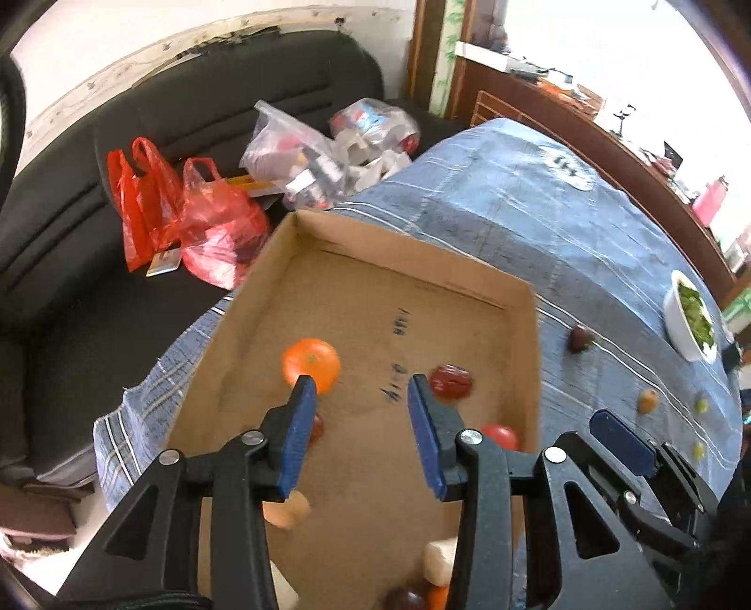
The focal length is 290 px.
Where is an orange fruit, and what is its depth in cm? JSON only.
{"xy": [311, 356], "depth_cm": 15.9}
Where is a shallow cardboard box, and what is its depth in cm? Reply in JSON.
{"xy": [400, 306], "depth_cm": 21.7}
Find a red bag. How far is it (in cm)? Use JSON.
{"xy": [223, 225], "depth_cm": 55.4}
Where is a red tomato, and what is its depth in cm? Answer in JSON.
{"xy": [501, 435], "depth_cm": 15.2}
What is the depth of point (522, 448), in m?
0.152
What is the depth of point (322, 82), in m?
0.764
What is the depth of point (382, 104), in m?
0.719
